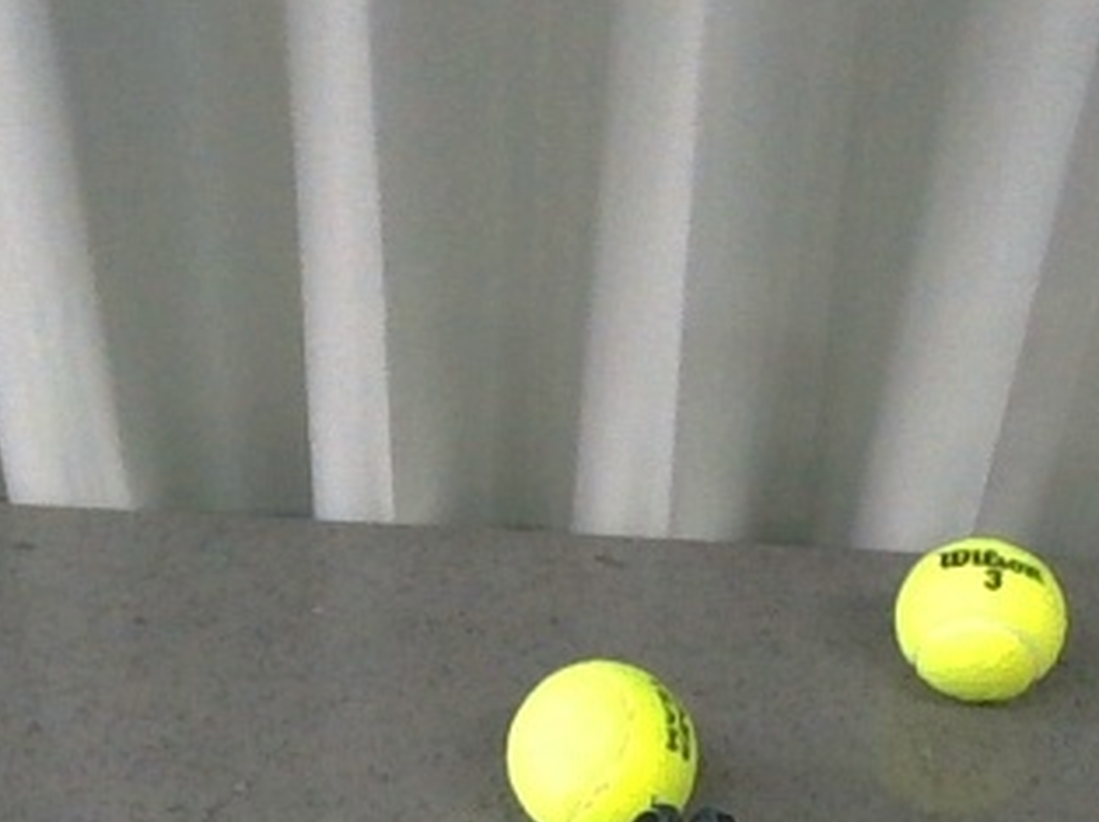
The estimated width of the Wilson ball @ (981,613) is 67 millimetres.
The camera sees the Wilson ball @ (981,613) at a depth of 565 millimetres.
